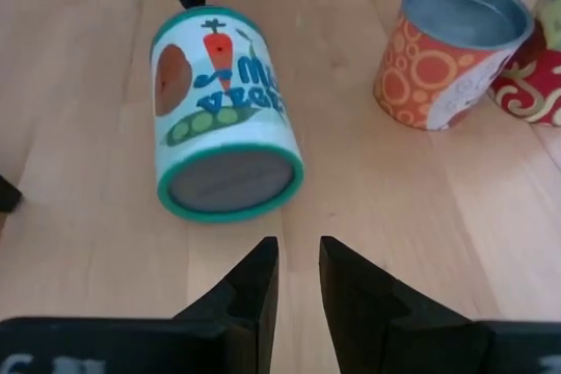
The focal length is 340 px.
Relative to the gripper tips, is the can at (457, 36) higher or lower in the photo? In the photo, the can at (457, 36) appears higher than the gripper tips.
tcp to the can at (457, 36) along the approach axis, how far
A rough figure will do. Estimated 0.09 m.
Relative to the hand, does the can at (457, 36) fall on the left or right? Right, no doubt.
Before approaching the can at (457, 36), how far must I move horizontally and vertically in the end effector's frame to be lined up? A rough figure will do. The gripper should go 0.09 m right and 0.07 m up.
